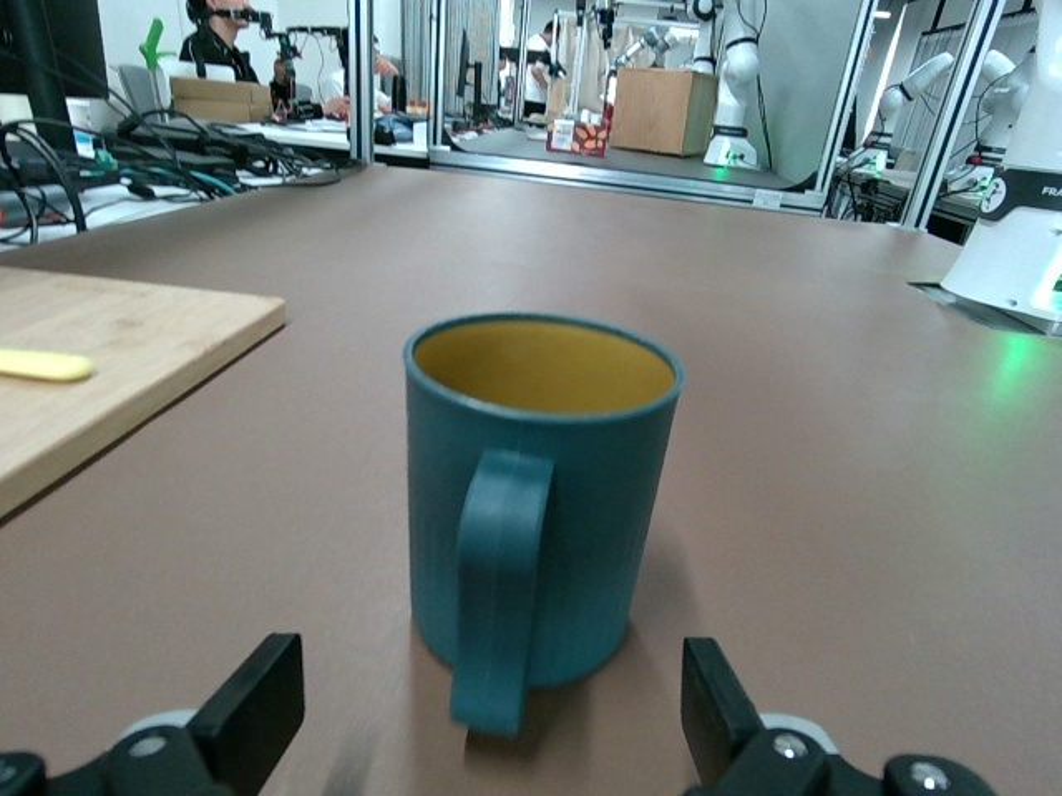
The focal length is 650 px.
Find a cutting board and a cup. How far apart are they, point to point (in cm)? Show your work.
Cutting board: at (156, 339), depth ~ 37.0 cm
Cup: at (518, 612), depth ~ 14.8 cm
Difference across the image ~ 23.3 cm
Depth difference = 37.0 - 14.8 = 22.2 cm
Distance = sqrt(difference across the image**2 + depth difference**2) = sqrt(23.3**2 + 22.2**2) = 32.2 cm
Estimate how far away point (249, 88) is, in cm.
227.3
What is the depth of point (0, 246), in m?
0.575
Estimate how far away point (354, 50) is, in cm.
128.4
